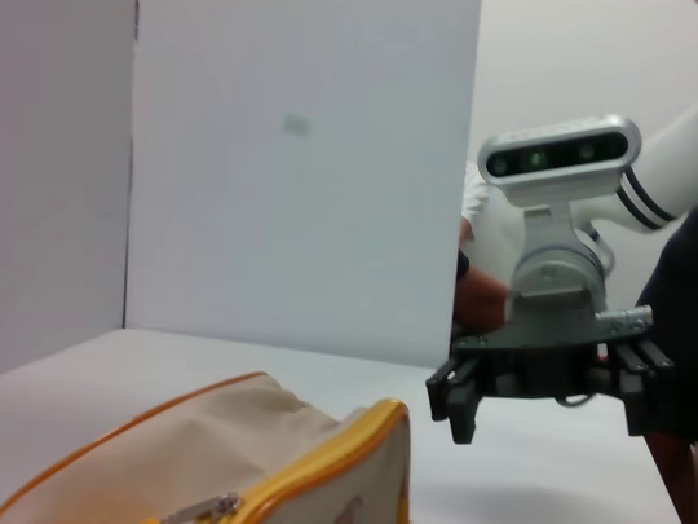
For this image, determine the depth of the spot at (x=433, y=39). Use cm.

88.8 cm

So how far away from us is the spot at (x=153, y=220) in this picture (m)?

0.990 m

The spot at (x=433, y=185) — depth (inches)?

35.9 in

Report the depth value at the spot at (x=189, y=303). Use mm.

993 mm

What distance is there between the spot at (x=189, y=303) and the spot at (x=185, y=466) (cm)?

70.1 cm

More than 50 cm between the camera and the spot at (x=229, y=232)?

Yep

